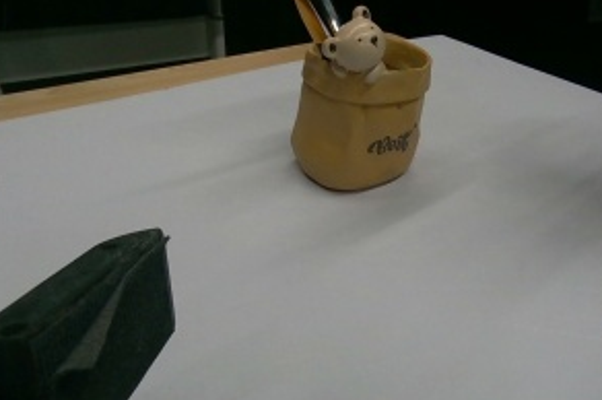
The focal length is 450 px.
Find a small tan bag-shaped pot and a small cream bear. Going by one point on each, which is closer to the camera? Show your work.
Small tan bag-shaped pot: pixel (355, 137), depth ≈ 26.2 cm
Small cream bear: pixel (355, 48), depth ≈ 22.7 cm
Depths: 22.7 < 26.2
Answer: small cream bear
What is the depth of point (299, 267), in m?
0.232
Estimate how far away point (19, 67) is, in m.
1.368
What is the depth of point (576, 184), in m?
0.328
